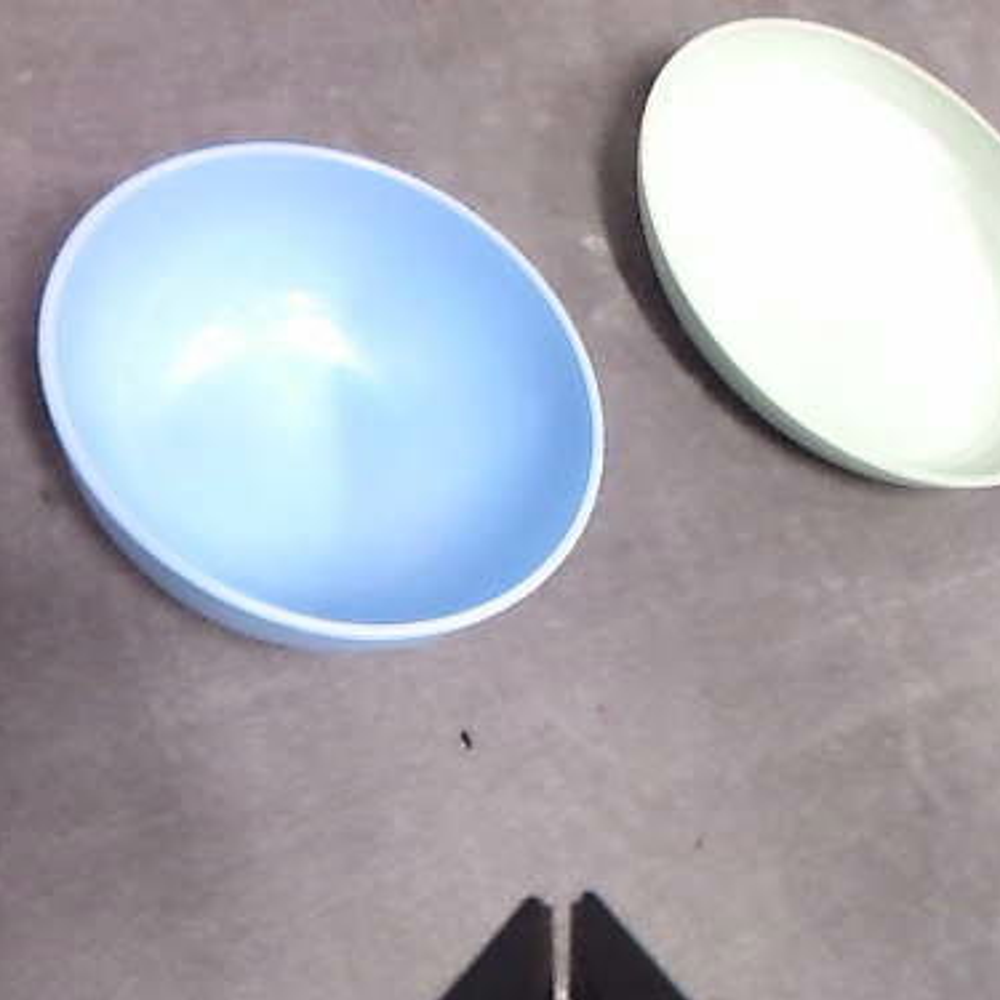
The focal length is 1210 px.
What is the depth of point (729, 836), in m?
0.354
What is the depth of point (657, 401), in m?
0.405
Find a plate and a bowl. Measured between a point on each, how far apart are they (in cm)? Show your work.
Plate: at (865, 246), depth ≈ 47.3 cm
Bowl: at (324, 398), depth ≈ 34.1 cm
Gap in the image plane ≈ 20.4 cm
Depth gap = 47.3 - 34.1 = 13.2 cm
Total distance = sqrt(gap in the image plane^2 + depth gap^2) = sqrt(20.4^2 + 13.2^2) = 24.3 cm
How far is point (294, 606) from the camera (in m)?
0.308
